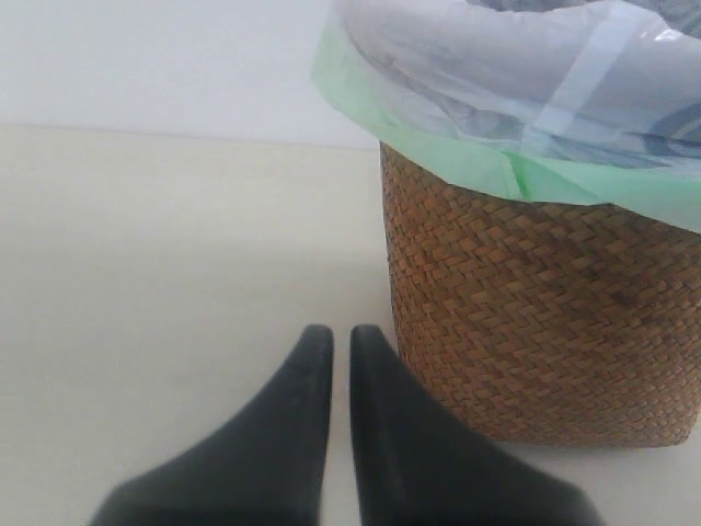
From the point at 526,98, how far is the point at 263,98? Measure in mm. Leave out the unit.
484
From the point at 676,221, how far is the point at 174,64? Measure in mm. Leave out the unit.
568
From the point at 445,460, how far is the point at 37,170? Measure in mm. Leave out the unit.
633
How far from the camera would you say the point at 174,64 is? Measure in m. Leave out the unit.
0.619
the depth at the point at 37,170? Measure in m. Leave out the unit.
0.587
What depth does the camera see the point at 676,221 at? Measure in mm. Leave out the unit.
184
